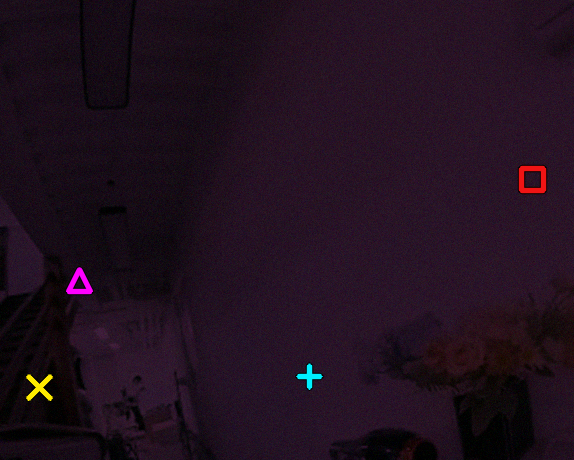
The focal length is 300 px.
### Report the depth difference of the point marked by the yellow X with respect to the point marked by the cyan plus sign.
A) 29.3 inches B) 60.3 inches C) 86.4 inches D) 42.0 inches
A)

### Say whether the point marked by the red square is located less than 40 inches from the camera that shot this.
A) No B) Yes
B)

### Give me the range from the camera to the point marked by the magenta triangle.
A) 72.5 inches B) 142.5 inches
B)

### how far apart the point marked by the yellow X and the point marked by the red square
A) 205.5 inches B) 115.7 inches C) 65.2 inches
B)

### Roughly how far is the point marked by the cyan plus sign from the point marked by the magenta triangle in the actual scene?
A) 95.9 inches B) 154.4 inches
B)

